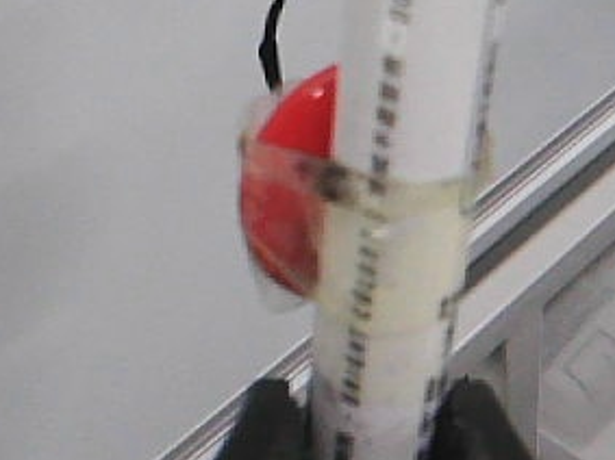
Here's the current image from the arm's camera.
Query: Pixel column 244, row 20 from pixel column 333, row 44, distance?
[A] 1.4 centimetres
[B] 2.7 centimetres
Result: [B] 2.7 centimetres
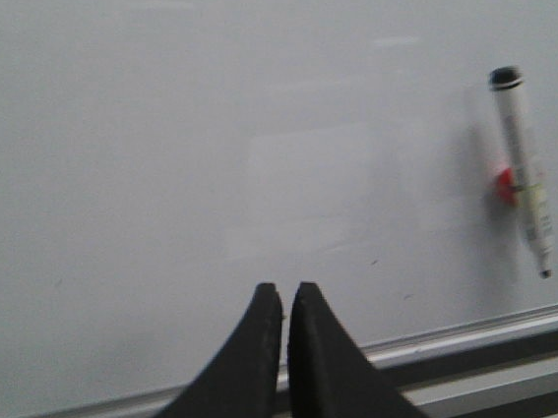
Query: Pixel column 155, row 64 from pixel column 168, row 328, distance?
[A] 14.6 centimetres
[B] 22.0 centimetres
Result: [A] 14.6 centimetres
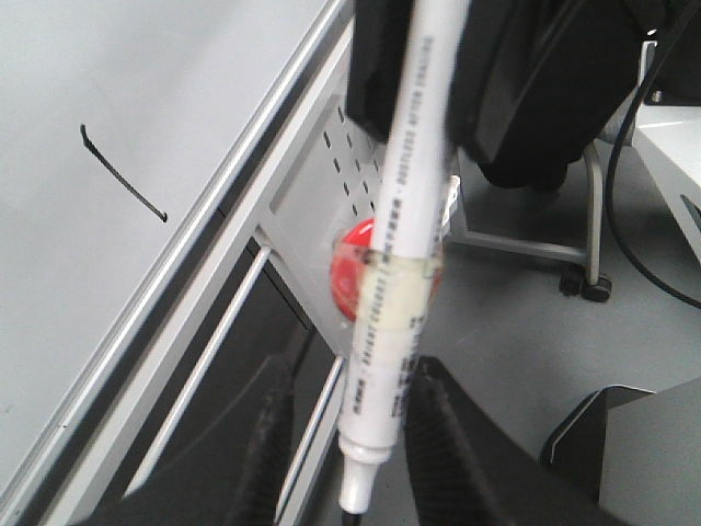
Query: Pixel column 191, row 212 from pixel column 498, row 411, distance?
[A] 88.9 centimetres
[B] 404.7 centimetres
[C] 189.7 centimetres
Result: [A] 88.9 centimetres
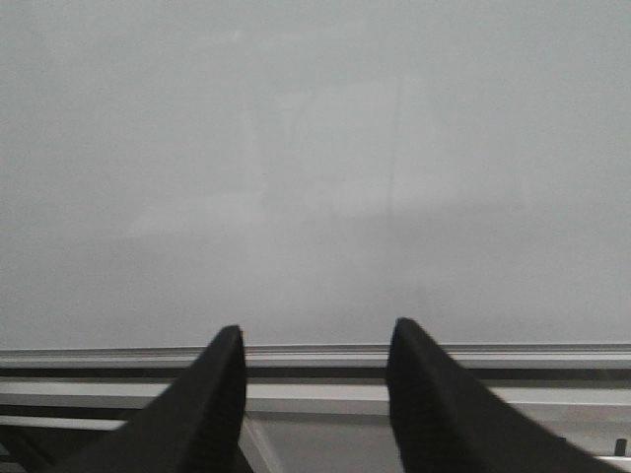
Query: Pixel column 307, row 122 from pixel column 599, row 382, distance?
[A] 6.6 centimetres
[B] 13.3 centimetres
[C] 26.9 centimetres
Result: [C] 26.9 centimetres
